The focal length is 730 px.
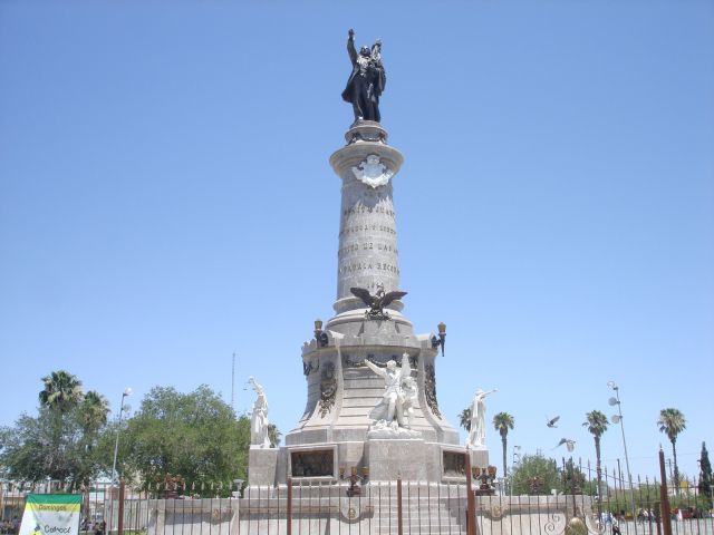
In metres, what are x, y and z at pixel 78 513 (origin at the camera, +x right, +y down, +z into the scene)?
(-6.10, 5.39, 15.98)

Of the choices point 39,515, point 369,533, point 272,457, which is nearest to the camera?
point 39,515

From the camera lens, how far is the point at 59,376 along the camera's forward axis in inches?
2307

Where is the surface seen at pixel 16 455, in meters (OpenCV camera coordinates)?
(-21.02, 11.59, 44.97)

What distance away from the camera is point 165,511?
2125cm

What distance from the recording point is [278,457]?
26125 mm

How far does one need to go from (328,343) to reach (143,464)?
23170mm

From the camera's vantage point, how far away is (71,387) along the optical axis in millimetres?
58938

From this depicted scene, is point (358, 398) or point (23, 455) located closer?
point (358, 398)

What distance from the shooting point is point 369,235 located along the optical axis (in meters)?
29.4

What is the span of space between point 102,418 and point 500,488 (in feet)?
146

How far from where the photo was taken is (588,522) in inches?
797

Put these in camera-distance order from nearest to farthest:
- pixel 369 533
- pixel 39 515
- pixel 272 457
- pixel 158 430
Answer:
pixel 39 515 → pixel 369 533 → pixel 272 457 → pixel 158 430

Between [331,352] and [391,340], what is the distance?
225cm

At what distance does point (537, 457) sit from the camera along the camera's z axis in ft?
191

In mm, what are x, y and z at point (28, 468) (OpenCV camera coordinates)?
(-20175, 12365, 44781)

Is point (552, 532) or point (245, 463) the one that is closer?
point (552, 532)

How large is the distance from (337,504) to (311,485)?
3710 millimetres

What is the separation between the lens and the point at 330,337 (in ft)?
89.0

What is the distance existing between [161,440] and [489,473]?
2681 cm

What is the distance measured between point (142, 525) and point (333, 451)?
644 inches

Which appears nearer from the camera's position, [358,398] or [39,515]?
[39,515]

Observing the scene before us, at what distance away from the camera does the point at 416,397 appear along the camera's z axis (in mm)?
25906
